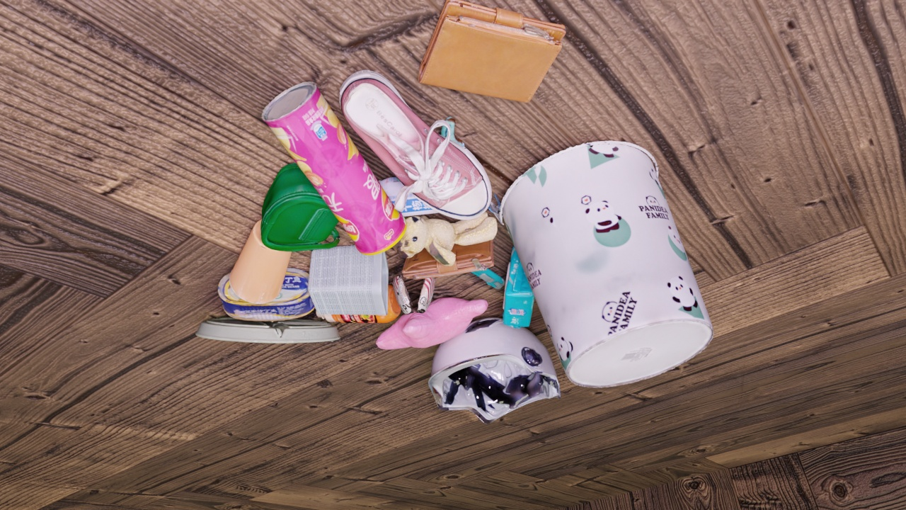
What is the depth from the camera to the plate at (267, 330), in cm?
106.5
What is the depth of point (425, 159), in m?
0.793
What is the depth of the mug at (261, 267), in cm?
94.1
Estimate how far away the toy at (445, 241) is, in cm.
90.5
